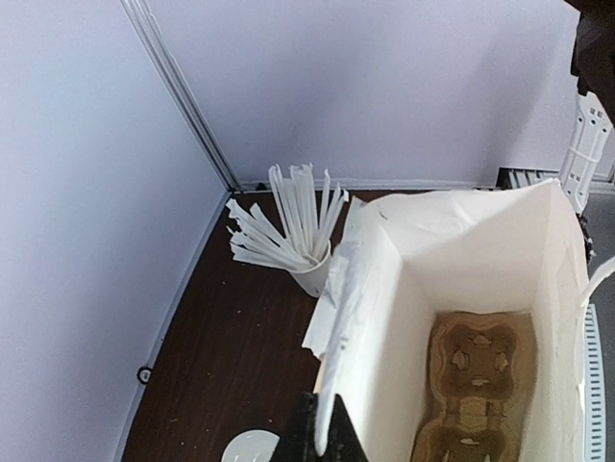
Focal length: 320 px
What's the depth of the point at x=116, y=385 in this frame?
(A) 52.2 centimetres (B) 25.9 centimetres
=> (A) 52.2 centimetres
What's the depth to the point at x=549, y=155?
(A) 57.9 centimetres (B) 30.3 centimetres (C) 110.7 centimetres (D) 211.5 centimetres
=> (A) 57.9 centimetres
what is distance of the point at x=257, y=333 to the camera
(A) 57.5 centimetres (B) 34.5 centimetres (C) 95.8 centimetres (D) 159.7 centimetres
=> (A) 57.5 centimetres
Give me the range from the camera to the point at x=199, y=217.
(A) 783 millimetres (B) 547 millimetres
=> (A) 783 millimetres
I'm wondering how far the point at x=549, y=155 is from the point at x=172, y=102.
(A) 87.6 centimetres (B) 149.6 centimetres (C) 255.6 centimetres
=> (A) 87.6 centimetres
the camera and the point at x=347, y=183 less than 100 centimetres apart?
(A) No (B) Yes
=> (B) Yes
